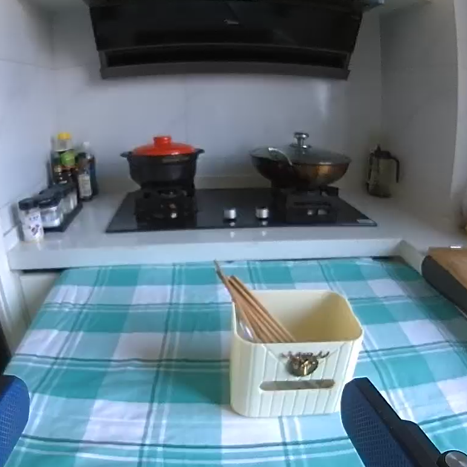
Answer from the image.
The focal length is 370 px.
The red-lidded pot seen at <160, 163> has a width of 20.1 cm.
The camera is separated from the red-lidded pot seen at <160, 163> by 104.1 cm.
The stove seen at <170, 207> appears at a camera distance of 110.2 cm.
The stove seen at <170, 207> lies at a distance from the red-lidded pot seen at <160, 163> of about 13.6 cm.
